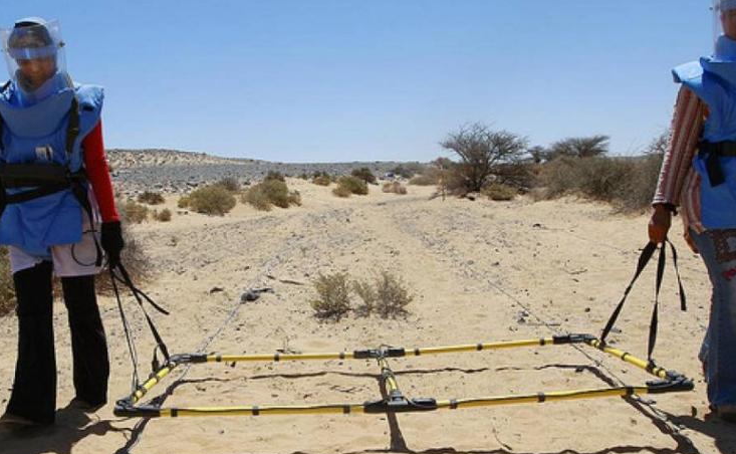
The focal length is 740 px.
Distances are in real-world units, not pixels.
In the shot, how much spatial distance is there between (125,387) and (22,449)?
3.67 feet

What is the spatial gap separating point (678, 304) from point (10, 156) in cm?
563

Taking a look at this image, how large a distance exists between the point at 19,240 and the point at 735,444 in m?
3.82

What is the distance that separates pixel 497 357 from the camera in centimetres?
543

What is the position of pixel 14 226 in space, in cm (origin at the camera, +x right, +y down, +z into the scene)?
(-190, 0, 397)

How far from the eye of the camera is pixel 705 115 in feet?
12.4

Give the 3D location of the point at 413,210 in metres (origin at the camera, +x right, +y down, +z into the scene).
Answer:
(1.30, -0.47, 21.23)

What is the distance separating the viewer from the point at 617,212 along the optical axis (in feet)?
54.5

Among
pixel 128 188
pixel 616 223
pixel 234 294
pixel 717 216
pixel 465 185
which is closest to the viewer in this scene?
pixel 717 216

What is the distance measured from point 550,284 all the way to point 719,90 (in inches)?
189

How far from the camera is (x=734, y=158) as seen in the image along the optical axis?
3661 mm

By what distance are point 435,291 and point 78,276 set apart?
14.9ft

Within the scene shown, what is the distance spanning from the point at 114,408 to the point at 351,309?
3.23 m

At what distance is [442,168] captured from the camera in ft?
107

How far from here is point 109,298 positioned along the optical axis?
8.26m

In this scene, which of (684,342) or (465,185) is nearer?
(684,342)

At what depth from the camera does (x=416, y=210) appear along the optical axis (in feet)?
69.4

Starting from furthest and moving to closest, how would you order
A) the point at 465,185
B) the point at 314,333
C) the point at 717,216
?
the point at 465,185
the point at 314,333
the point at 717,216

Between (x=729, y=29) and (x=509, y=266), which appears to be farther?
(x=509, y=266)

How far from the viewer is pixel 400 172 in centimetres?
5609

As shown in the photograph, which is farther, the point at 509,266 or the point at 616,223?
the point at 616,223

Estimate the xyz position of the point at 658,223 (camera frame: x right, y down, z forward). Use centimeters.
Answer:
(152, -2, 387)

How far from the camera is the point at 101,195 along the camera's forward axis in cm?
423
